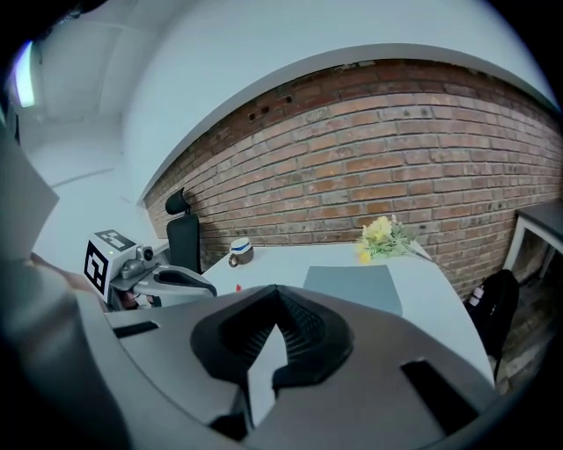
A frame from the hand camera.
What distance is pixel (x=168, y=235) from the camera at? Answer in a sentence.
I'd say 97.1 centimeters.
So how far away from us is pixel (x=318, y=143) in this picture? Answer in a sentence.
I'd estimate 48.6 centimeters.
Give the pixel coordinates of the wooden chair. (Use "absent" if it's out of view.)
absent
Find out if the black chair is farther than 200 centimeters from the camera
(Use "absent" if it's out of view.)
Nope
